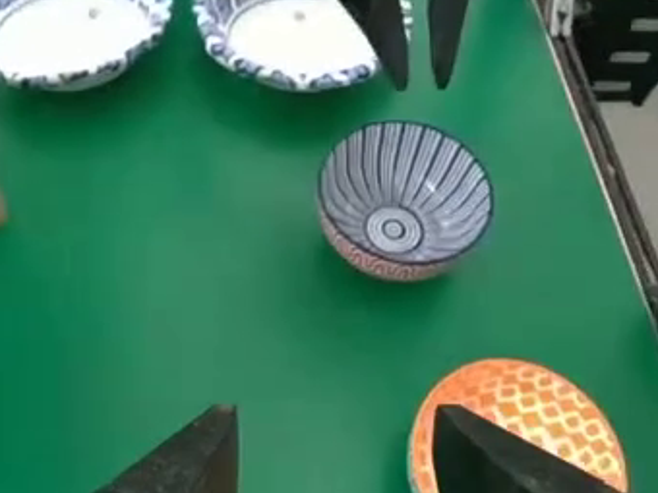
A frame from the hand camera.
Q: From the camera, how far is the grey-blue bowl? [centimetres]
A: Approximately 46.9 cm.
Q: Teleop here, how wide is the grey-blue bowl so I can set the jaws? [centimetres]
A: Approximately 11.7 cm.
